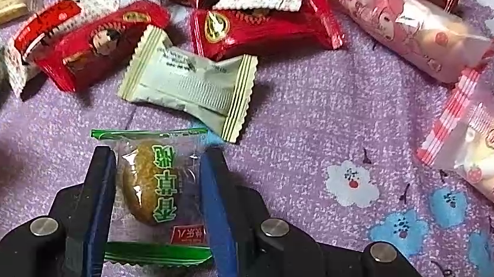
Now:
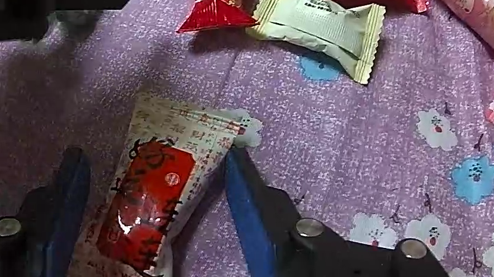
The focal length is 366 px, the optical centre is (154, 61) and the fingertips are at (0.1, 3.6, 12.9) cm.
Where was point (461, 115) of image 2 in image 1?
[384, 163]
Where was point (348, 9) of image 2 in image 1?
[215, 64]
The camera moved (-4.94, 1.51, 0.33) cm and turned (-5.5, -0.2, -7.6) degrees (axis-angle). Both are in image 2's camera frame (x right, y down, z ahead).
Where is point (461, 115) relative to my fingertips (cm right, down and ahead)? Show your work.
In image 1: (384, 163)
Lens distortion: too large to triangulate
Depth by eye ≈ 11.3 cm
Right of the camera ≈ 13.0 cm
Down from the camera ≈ 2.3 cm
Offset = (right, down, depth) − fingertips = (13.0, 2.3, 11.3) − (0.1, 3.6, 12.9) = (12.9, -1.3, -1.6) cm
Between the fingers? no
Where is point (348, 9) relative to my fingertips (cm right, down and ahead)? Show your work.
In image 1: (215, 64)
Lens distortion: too large to triangulate
Depth by eye ≈ 13.9 cm
Right of the camera ≈ 8.3 cm
Down from the camera ≈ -2.2 cm
Offset = (right, down, depth) − fingertips = (8.3, -2.2, 13.9) − (0.1, 3.6, 12.9) = (8.2, -5.8, 1.0) cm
Between the fingers? no
